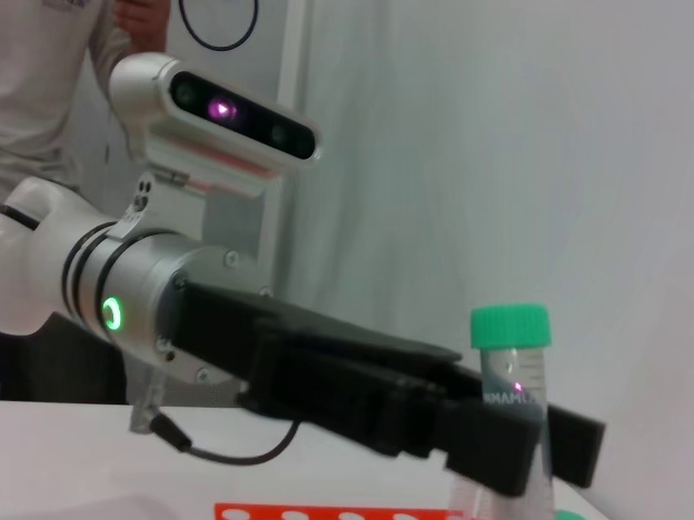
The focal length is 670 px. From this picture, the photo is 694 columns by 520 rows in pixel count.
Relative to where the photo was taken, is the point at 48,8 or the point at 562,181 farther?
the point at 48,8

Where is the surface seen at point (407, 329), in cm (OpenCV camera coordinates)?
(9.3, 10.7, 103.0)

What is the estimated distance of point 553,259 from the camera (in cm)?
71.9

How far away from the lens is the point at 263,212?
1718 mm

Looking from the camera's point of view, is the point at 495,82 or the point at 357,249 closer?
the point at 495,82

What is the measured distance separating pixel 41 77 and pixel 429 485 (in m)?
0.98

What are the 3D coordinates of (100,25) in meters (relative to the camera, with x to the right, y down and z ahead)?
(-0.437, -0.418, 1.212)

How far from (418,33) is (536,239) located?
1.535 ft

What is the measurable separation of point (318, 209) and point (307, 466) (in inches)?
36.63

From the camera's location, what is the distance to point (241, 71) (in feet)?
5.42

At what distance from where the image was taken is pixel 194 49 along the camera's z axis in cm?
164.1

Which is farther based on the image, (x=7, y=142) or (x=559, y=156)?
(x=7, y=142)

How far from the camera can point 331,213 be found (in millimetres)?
1384

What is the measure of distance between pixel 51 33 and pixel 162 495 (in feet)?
3.09

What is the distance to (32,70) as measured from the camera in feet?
3.83

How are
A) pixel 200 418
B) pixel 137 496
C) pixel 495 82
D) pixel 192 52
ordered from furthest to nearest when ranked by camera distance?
pixel 192 52 > pixel 495 82 > pixel 200 418 > pixel 137 496

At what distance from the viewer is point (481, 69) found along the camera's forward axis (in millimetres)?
887

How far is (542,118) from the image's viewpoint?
0.76 metres

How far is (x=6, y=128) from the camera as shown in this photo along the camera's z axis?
118.8 cm

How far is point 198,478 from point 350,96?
3.059ft

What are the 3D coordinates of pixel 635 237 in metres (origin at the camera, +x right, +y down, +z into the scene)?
(0.262, -0.021, 0.614)

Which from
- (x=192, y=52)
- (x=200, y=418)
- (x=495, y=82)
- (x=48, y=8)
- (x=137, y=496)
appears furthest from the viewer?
(x=192, y=52)

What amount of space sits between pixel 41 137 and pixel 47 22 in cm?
19.9
